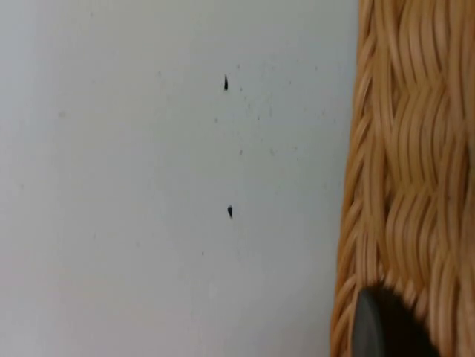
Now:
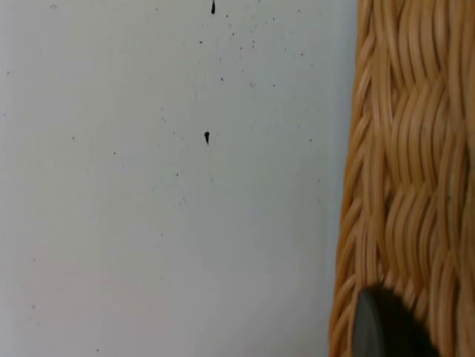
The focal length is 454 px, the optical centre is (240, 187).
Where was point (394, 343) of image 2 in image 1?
on the gripper
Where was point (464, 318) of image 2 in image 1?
on the gripper
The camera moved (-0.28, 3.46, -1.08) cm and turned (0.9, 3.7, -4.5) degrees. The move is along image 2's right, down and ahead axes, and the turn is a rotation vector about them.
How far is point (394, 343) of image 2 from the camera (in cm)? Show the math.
Match in image 1: it moves with the camera, so can't triangulate
Depth by eye ≈ 8.6 cm
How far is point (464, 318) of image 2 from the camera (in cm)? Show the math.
Match in image 1: it moves with the camera, so can't triangulate
Depth by eye ≈ 10.5 cm
